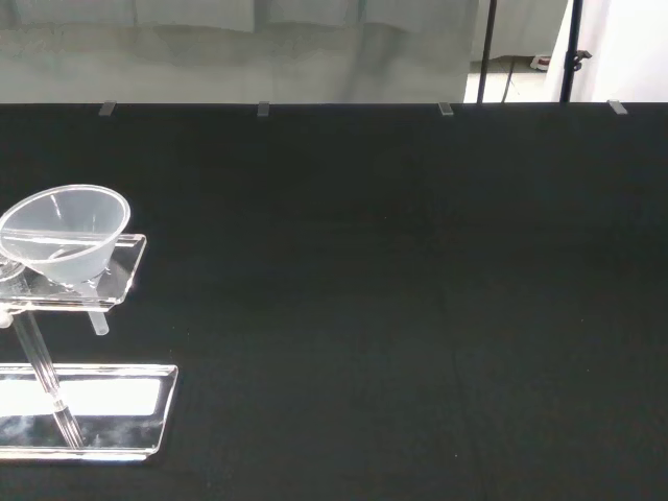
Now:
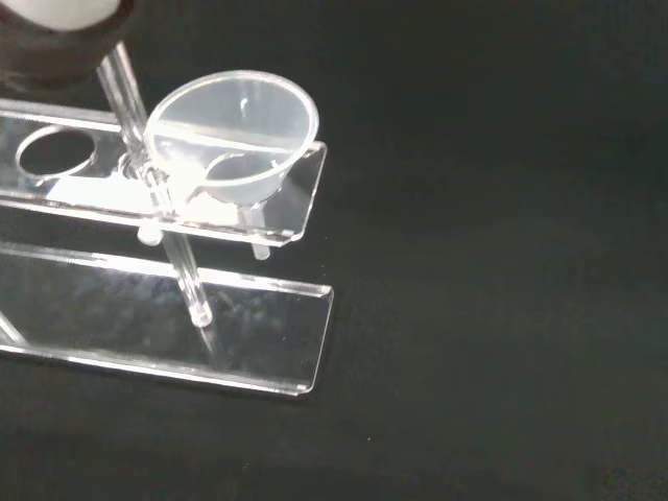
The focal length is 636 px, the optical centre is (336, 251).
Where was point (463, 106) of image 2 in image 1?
[289, 215]
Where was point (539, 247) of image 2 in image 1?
[349, 315]
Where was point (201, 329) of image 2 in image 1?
[57, 413]
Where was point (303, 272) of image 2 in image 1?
[151, 357]
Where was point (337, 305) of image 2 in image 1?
[182, 379]
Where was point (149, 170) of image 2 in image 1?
[1, 266]
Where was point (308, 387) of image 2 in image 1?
[154, 450]
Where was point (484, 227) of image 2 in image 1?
[306, 304]
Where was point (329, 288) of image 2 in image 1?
[174, 367]
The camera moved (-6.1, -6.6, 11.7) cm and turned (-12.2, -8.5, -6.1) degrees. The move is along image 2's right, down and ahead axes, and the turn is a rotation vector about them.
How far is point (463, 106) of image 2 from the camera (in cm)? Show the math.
Same point in image 1: (289, 215)
Lens distortion: small
Corrected for the turn = (289, 215) rotated by (12.2, 8.5, 6.1) degrees = (395, 75)
Disparity in x = 395 - 463 = -68 px
Pixels from centre = 395 - 336 = 59 px
Depth = (focal length × move right - pixels from centre × move ahead) / disparity = (636 × (-6.1) - 59 × 11.7) / (-68) = (-3879.6 - 690.3) / (-68) = -4569.9 / (-68) = 67.2 cm
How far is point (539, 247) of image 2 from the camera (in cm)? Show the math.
Same point in image 1: (349, 315)
Lens distortion: small
Corrected for the turn = (349, 315) rotated by (12.2, 8.5, 6.1) degrees = (445, 185)
Disparity in x = 445 - 539 = -94 px
Pixels from centre = 445 - 336 = 109 px
Depth = (focal length × move right - pixels from centre × move ahead) / disparity = (636 × (-6.1) - 109 × 11.7) / (-94) = (-3879.6 - 1275.3) / (-94) = -5154.9 / (-94) = 54.8 cm
